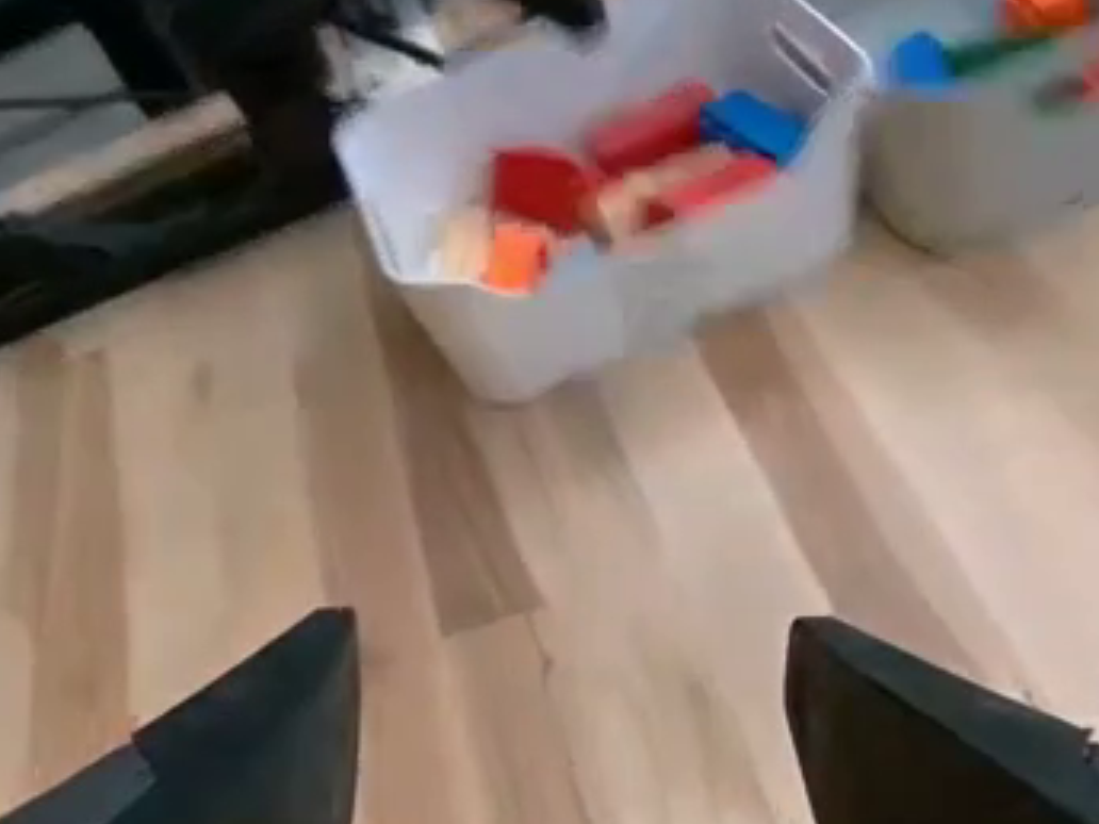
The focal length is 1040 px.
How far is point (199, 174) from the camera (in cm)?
61.0
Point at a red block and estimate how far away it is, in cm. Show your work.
Position in the image: (650, 132)
Endpoints: (592, 157), (700, 109)
Span in pixels = √((700 - 592)² + (157 - 109)²) = 118 px
Real span ≈ 5.4 cm
Distance = focal length × real span / span in pixels = 1040 × 5.4 / 118 = 47.6 cm
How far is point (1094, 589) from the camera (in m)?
0.32
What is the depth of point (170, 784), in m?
0.07
